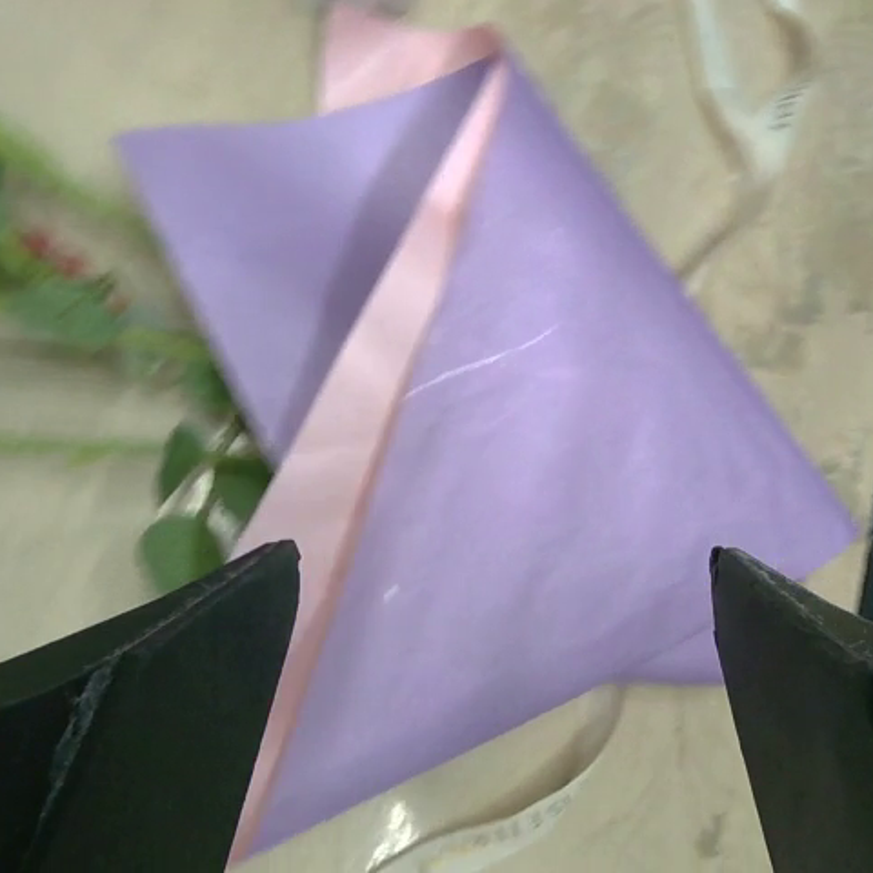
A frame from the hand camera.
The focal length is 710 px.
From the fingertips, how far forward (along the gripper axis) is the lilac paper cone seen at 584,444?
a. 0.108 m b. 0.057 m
a. 0.108 m

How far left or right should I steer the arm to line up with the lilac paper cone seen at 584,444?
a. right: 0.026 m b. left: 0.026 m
a. right: 0.026 m

